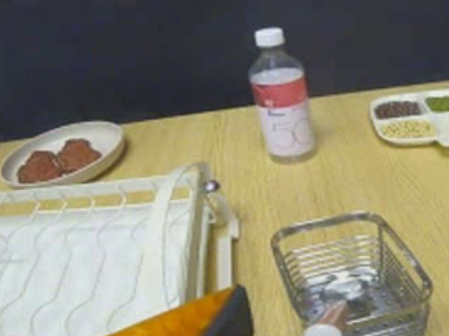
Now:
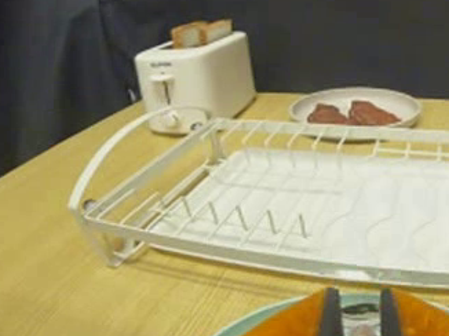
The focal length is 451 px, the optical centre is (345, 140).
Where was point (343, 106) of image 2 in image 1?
[56, 149]
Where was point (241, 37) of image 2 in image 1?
out of view
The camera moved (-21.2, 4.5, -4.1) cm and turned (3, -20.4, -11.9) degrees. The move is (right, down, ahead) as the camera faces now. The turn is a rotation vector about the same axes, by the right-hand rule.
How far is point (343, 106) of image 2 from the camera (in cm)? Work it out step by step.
Same point in image 1: (56, 149)
Lens distortion: too large to triangulate
Estimated depth ~ 77.4 cm
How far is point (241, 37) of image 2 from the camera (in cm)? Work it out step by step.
Same point in image 1: out of view, so can't triangulate
Estimated depth ~ 75.8 cm
